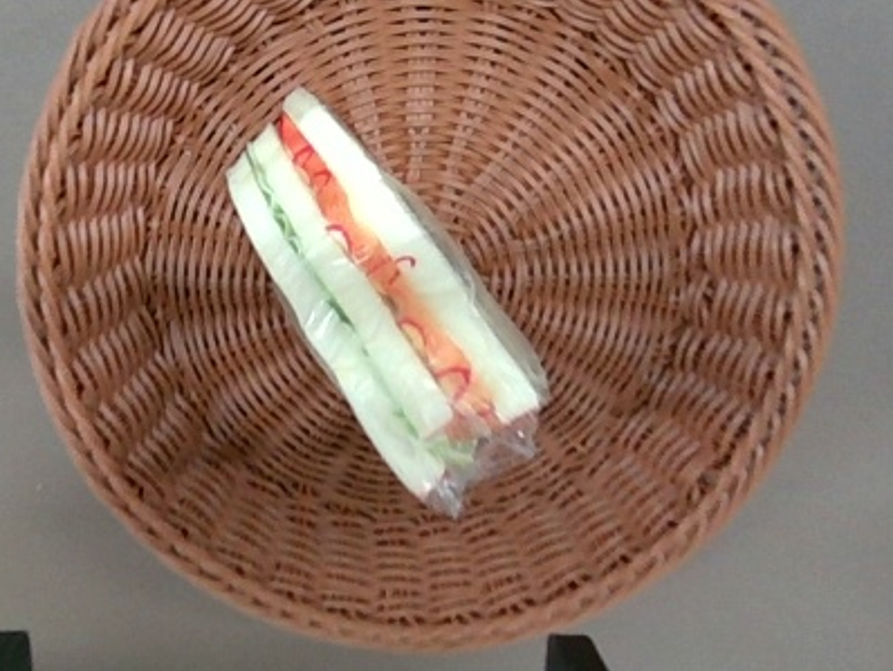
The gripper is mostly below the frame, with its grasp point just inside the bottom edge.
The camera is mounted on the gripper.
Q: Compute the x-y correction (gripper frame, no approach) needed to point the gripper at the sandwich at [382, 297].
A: Go 0.8 inches to the right and 2.2 inches up.
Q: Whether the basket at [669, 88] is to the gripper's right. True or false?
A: true
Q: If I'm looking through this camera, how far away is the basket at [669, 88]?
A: 12.6 inches or so.
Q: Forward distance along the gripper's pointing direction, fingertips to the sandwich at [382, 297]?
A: 4.6 inches.
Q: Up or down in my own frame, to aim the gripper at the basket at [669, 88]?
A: In the gripper's frame, the vertical direction toward the basket at [669, 88] is up.
